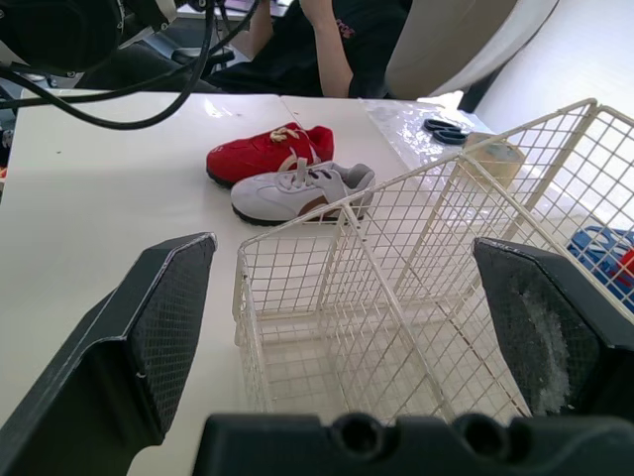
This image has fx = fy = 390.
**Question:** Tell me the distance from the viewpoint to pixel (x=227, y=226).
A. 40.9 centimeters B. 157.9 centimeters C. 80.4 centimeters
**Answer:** A

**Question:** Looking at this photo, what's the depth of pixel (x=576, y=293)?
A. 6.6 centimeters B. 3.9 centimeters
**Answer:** A

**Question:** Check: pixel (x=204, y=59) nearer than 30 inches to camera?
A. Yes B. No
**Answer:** A

